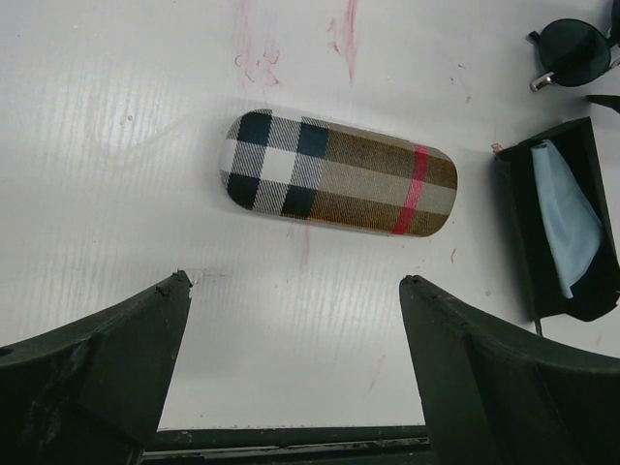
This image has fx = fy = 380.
- Please tell me the depth of the surface at (189, 256) as seen from the camera. Tell me briefly.
- Around 0.237 m.
- Is the surface at (300, 127) nearer to the camera than the surface at (527, 70), or the other way round? Tell me briefly.
- Closer: the surface at (300, 127)
- Which sits closer to the camera, the surface at (376, 97) or the surface at (40, 332), in this frame? Answer in a sentence.
- The surface at (40, 332) sits closer.
- please estimate depth for the surface at (528, 378)
Tell me briefly.
- Approximately 0.064 m.
- Tell me how far it is between the surface at (376, 97) and the surface at (189, 256). Tell me briefly.
- Straight line: 0.166 m.
